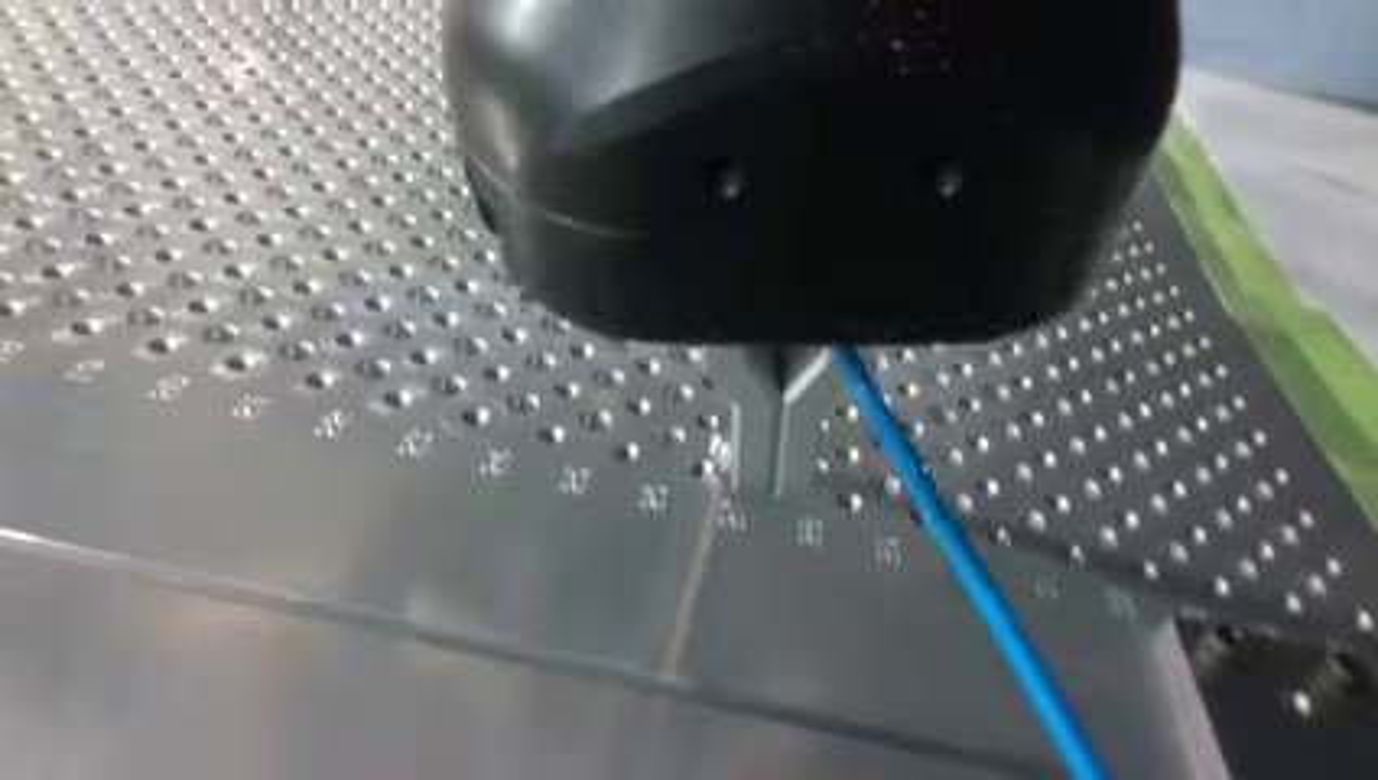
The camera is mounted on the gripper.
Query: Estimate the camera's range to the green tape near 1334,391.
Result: 36.7 centimeters, roughly.
